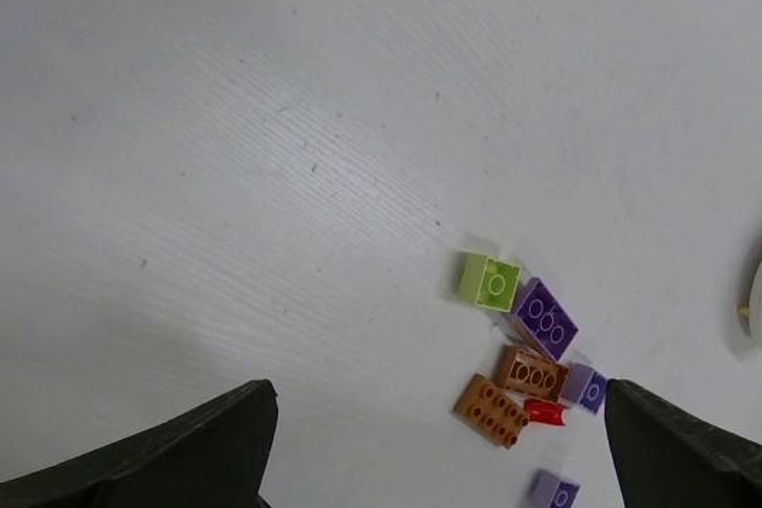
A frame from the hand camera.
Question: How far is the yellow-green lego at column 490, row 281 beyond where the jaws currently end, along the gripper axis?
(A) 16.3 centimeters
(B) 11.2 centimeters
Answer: (A)

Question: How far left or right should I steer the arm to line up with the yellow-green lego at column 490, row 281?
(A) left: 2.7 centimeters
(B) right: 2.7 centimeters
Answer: (B)

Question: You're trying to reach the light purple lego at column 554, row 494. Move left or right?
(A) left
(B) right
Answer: (B)

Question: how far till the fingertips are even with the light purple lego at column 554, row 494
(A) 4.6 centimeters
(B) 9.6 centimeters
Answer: (B)

